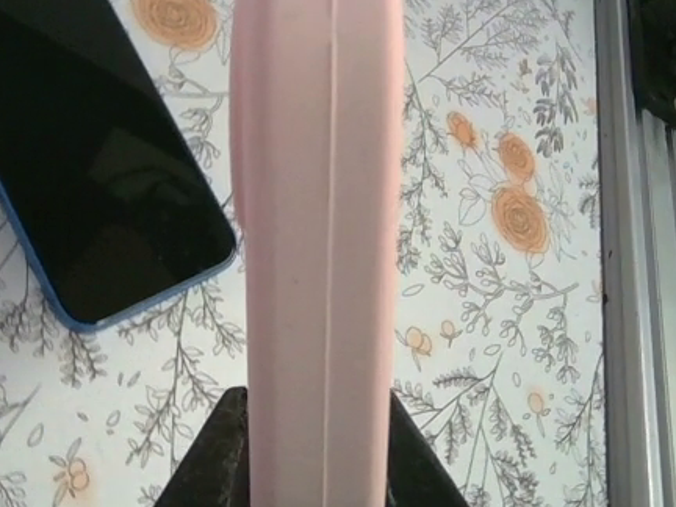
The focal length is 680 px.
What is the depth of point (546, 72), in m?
0.434
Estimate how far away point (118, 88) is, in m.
0.259
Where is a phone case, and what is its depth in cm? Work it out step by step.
Location: (320, 11)
Opposite edges: (244, 245), (395, 245)
Apparent size = 395 - 244 = 151 px
Actual size ≈ 1.3 cm
Depth = focal length * actual size / apparent size = 680 * 1.3 / 151 = 5.9 cm
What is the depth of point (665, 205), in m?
0.430
